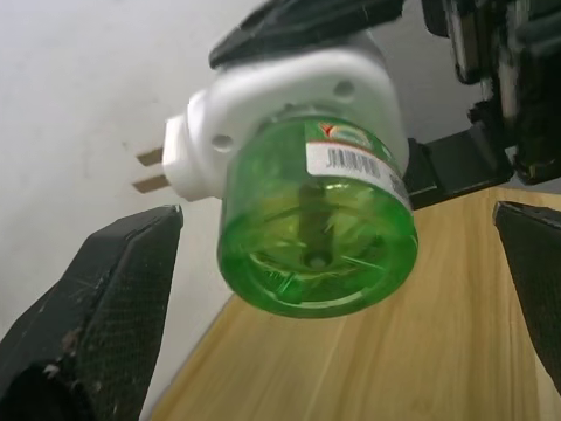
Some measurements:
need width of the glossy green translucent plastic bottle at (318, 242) From the image, the width of the glossy green translucent plastic bottle at (318, 242) is estimated at 4.1 centimeters.
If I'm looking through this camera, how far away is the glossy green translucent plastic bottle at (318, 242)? The camera sees the glossy green translucent plastic bottle at (318, 242) at a depth of 9.9 centimeters.
